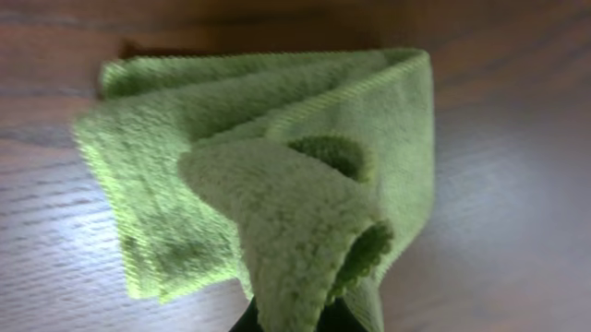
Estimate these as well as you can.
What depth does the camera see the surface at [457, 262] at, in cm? 23 centimetres
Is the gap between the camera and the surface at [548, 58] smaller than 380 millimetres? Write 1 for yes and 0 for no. 1
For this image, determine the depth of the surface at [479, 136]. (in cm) 19 centimetres
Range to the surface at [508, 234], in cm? 24 centimetres
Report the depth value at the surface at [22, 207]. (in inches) 5 inches
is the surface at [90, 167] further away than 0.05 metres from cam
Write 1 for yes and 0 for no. 1
